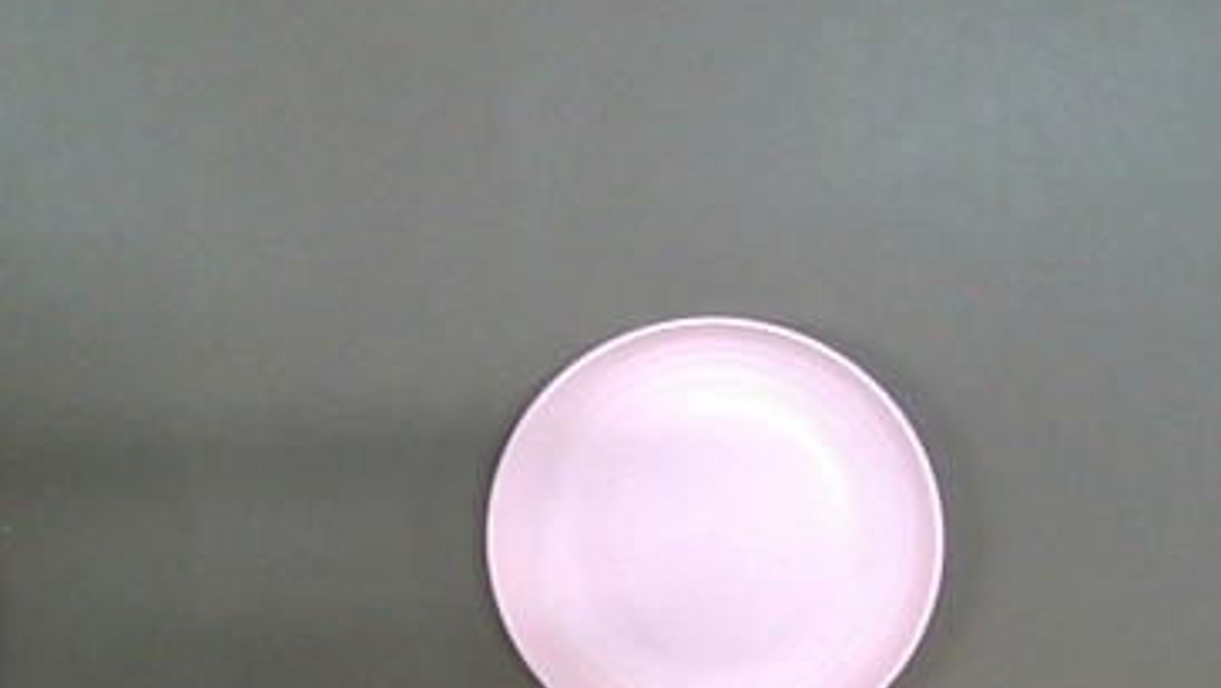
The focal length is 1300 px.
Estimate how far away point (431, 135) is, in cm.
55.2
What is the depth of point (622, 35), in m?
0.544
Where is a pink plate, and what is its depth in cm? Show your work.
Location: (712, 542)
Edges: (484, 542), (944, 542)
Size in pixels = 944 - 484 = 460 px
Actual size ≈ 19.9 cm
Depth = focal length × actual size / size in pixels = 1300 × 19.9 / 460 = 56.2 cm
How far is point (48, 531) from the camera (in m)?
0.588
